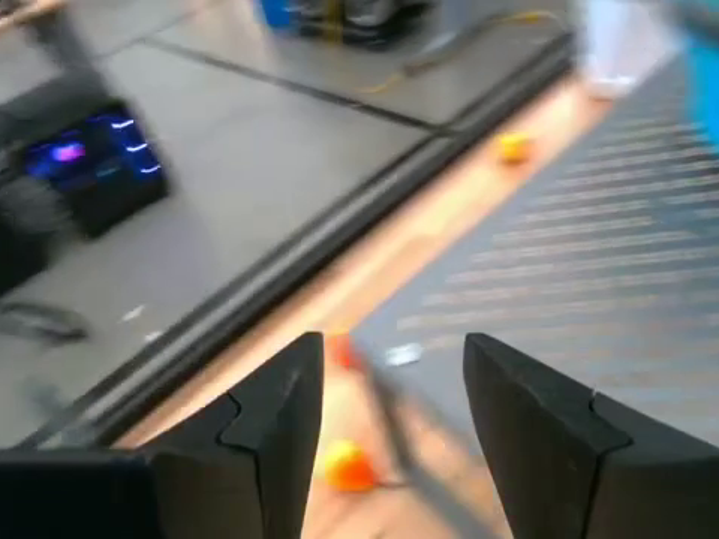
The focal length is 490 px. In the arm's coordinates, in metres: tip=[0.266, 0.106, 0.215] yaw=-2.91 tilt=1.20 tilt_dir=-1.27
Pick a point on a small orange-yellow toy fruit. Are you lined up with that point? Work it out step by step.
Small orange-yellow toy fruit: pixel (346, 466)
Spot straight below the gripper: (427, 497)
Gap right in the picture ~ -0.054 m
Gap up in the picture ~ 0.081 m
Picture right, in the arm's axes = (cos(yaw), sin(yaw)) = (cos(-2.91), sin(-2.91)) = (-0.973, -0.230)
Picture up, in the arm's axes = (-sin(yaw), cos(yaw)) = (0.230, -0.973)
Move = gap right * picture right + gap up * picture up = -0.054 * (-0.973, -0.230) + 0.081 * (0.230, -0.973) = (0.071, -0.066) m
Target = tip + move = (0.266, 0.106) + (0.071, -0.066) = (0.337, 0.040) m
Distance to move = sqrt(0.071**2 + (-0.066)**2) = 0.097 m
Lined up (within 0.02 m)? 0.097 >= 0.02, so no
